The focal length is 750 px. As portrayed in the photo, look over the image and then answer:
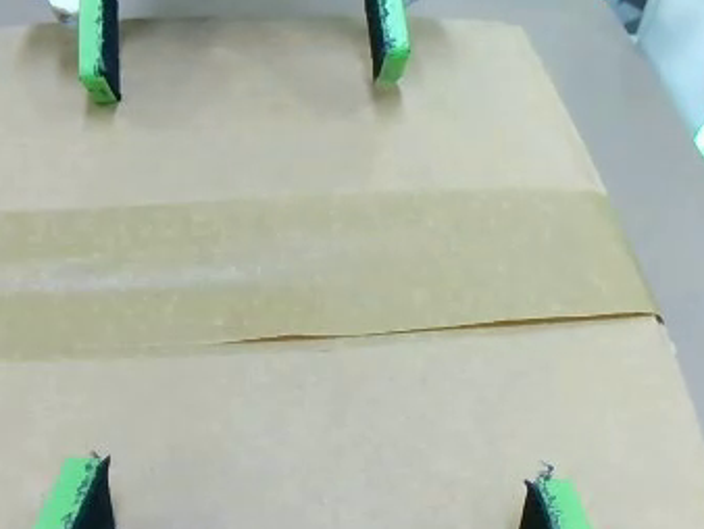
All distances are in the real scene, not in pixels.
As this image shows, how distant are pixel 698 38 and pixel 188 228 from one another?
19.92 inches

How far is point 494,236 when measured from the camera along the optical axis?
0.631 feet

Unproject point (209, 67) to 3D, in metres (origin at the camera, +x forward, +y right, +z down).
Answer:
(0.224, -0.043, -0.061)

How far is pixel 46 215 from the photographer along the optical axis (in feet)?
0.589

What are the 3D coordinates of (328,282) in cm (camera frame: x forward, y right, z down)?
(17.7, -0.6, 0.4)

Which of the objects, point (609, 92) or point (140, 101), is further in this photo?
point (609, 92)

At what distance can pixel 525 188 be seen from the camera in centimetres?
20.5

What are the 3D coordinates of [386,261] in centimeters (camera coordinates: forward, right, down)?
(18.3, 0.8, -0.1)

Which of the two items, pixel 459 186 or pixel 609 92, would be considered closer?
pixel 459 186

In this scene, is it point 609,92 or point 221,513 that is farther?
point 609,92

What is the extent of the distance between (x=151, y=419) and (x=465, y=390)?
0.068 meters

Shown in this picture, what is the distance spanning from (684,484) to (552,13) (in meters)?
0.386

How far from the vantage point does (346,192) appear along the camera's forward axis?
0.195 m

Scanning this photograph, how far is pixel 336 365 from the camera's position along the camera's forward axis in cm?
16.4

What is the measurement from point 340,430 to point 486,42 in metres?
0.155

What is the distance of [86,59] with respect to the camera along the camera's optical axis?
195 mm

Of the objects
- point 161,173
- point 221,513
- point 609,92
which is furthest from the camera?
point 609,92

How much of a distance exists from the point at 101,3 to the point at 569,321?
6.16 inches

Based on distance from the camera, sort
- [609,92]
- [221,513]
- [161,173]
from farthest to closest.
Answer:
[609,92] > [161,173] > [221,513]

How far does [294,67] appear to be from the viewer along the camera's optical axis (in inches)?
8.96

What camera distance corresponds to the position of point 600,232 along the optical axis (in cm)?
19.9

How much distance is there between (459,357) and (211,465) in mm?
61

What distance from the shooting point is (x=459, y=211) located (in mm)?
196
